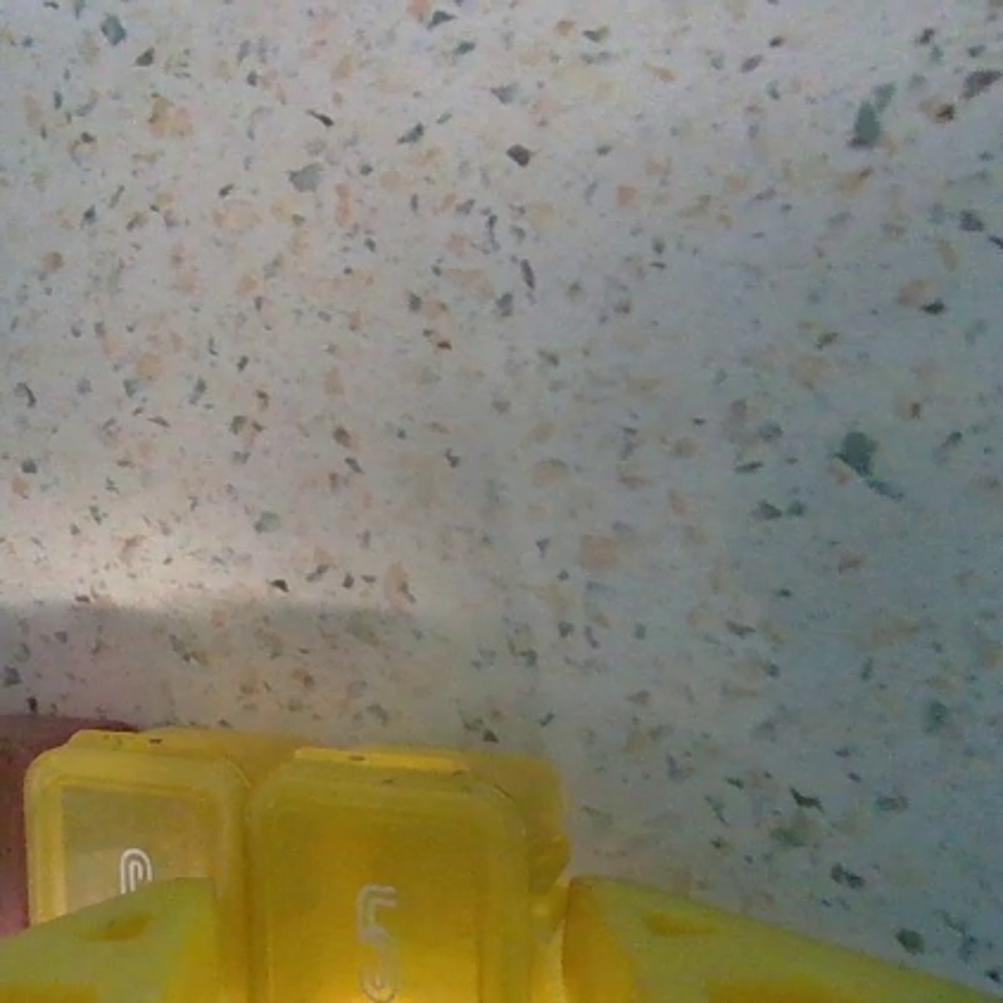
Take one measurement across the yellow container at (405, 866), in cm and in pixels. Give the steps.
Actual size ≈ 3.1 cm
Edges: (253, 946), (560, 943)
Size in the image = √((560 − 253)² + (946 − 943)²) = 307 px
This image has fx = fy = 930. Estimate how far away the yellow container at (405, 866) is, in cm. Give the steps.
Distance = focal length × actual size / size in the image = 930 × 3.1 / 307 = 9.4 cm
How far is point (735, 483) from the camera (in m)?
0.095
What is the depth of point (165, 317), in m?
0.126
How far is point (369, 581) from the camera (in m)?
0.113
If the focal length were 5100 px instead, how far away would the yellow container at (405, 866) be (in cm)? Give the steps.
Distance = focal length × actual size / size in the image = 5100 × 3.1 / 307 = 51.5 cm
